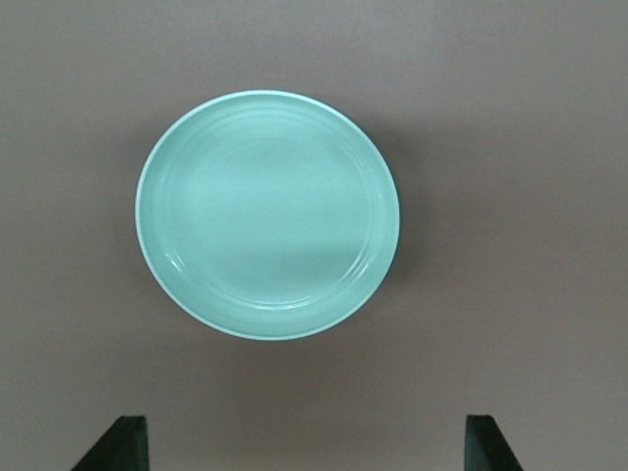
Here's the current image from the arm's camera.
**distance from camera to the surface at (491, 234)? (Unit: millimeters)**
Approx. 437 millimeters.

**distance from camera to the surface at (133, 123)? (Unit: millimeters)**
Approx. 413 millimeters.

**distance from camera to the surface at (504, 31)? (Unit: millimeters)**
Approx. 387 millimeters.

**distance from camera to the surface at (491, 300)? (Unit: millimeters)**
Approx. 456 millimeters.

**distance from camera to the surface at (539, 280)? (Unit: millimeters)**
Approx. 450 millimeters.

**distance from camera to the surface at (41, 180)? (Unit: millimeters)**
Approx. 427 millimeters.

